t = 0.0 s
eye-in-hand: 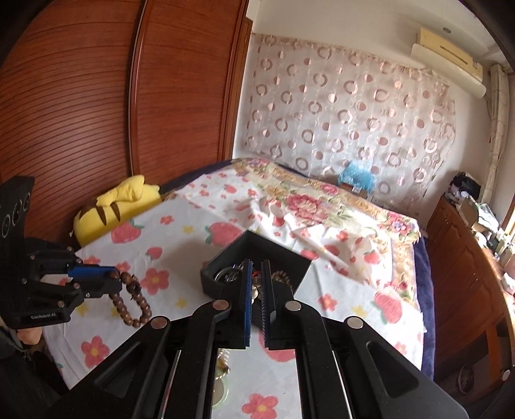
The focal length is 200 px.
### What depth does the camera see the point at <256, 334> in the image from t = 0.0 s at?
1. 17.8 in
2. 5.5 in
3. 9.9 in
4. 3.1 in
3

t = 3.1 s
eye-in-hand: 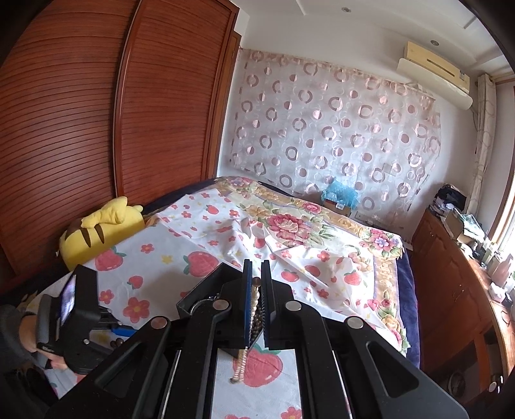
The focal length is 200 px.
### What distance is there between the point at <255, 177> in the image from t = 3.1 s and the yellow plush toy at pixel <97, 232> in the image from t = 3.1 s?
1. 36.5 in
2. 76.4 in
2

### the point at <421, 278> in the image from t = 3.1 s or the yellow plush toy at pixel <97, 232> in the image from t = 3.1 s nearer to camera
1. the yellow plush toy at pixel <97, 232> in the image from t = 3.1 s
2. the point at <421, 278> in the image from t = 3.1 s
1

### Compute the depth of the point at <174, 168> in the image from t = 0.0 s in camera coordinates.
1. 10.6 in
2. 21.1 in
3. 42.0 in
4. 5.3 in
3

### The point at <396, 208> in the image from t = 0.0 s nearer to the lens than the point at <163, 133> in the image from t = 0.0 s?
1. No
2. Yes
1

